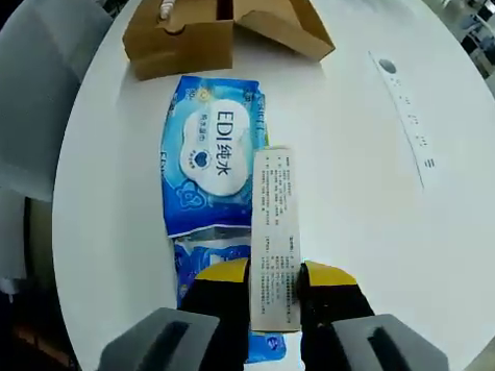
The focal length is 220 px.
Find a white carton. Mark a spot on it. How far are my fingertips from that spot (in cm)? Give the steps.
Where the fingertips would meet: at (293, 248), depth ≈ 12.8 cm
White carton: at (275, 226), depth ≈ 11.5 cm
Forward = object depth - fingertip depth = 11.5 - 12.8 = -1.3 cm
Right of the fingertips ≈ -1.1 cm
Down from the fingertips ≈ -1.8 cm
Total distance = √(forward² + right² + down²) = √((-1.3)² + (-1.1)² + (-1.8)²) = 2.5 cm
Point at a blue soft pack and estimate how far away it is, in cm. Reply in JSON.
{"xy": [215, 130], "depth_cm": 23.2}
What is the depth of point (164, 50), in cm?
24.6
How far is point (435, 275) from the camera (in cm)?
23.6
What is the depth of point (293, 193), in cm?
12.8
